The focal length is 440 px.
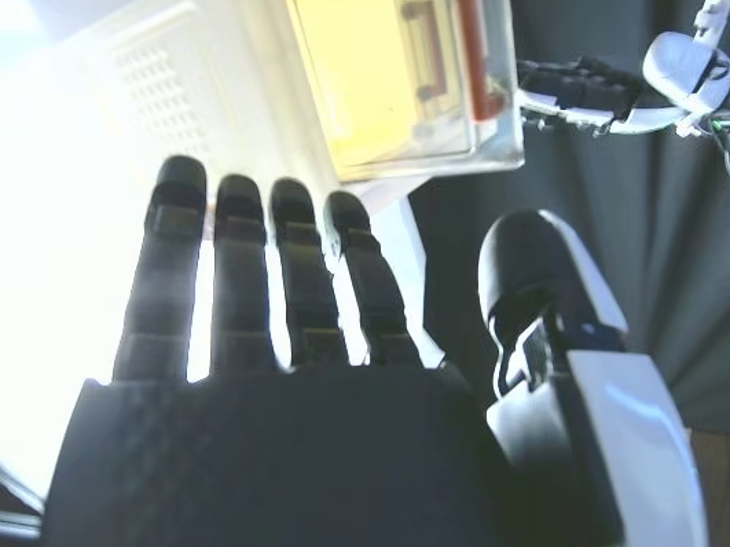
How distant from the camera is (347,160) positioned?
23.3cm

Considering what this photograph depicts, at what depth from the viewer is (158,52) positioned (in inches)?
8.23

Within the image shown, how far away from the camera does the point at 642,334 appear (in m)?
0.85

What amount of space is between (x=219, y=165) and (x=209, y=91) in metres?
0.04

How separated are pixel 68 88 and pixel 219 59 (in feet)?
0.33

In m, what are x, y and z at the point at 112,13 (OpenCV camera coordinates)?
(-0.115, -0.118, 0.209)

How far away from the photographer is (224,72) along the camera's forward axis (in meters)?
0.20

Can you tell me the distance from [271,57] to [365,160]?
0.06m

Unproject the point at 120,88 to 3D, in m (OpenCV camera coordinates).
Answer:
(-0.122, -0.092, 0.230)

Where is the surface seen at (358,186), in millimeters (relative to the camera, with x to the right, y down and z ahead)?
(-3, -46, 240)

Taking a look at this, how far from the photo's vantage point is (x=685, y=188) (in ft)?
2.30

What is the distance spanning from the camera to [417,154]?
211 millimetres

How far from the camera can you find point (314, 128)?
21.8 cm

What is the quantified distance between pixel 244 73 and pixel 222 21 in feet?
0.07

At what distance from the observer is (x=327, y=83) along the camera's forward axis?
216mm

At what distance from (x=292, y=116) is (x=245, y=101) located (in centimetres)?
2.1

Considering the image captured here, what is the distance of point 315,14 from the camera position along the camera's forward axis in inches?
7.88
